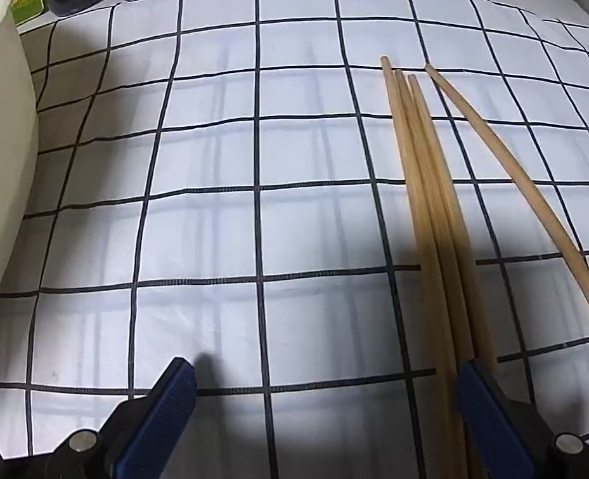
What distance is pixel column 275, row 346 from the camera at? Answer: 5.0 inches
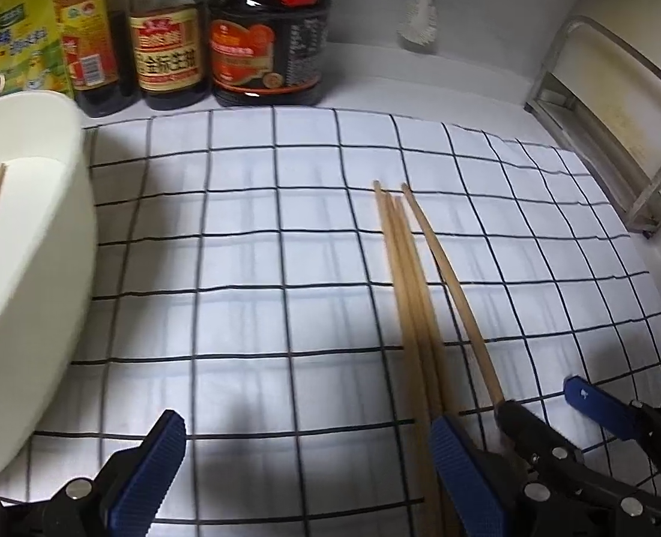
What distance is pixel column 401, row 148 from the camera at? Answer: 10.7 inches
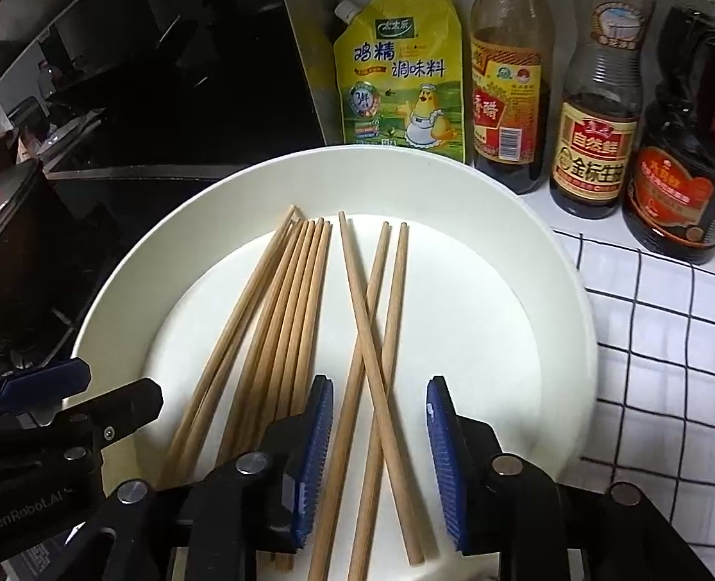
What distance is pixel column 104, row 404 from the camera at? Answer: 4.8 inches
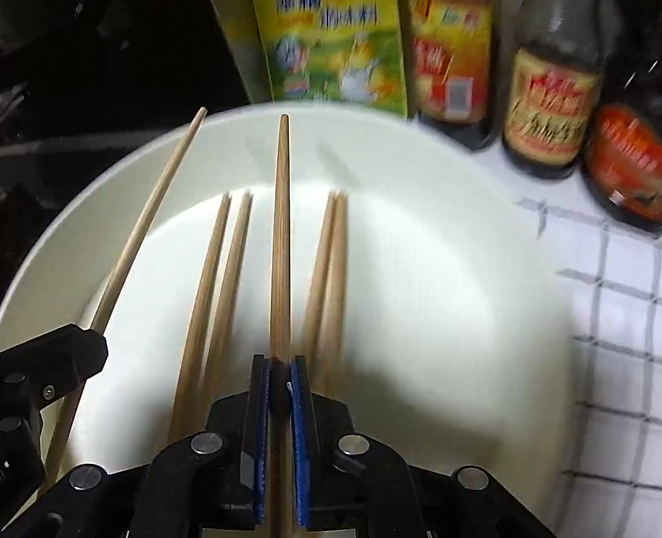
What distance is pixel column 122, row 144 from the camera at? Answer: 15.3 inches
